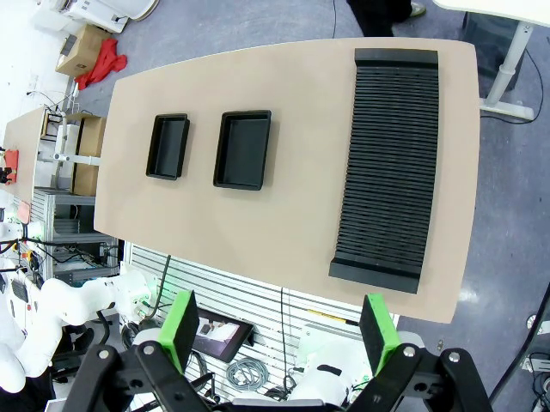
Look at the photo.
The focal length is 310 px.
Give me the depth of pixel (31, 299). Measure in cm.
165.7 centimetres

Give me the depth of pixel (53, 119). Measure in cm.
261.6 centimetres

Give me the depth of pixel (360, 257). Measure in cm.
59.1 centimetres

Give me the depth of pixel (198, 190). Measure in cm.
80.8 centimetres

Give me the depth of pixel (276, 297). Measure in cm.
84.9 centimetres

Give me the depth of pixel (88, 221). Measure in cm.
223.1 centimetres

